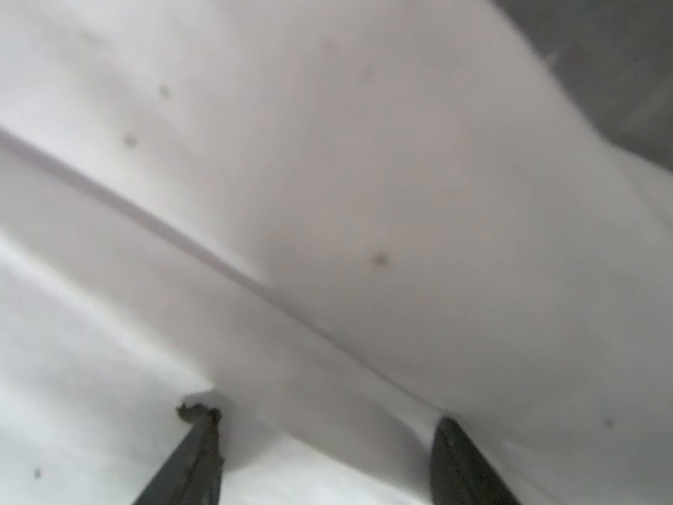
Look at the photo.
what's the side-to-side gap from the fingers to the white cloth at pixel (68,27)
Report lengths in centimetres.

Left: 5.1 cm.

vertical offset, wrist-cam image, gripper line to the white cloth
Report lengths in centimetres.

Up: 8.0 cm.

how far ahead along the gripper direction is the white cloth
Report lengths in centimetres.

Approx. 1.9 cm.

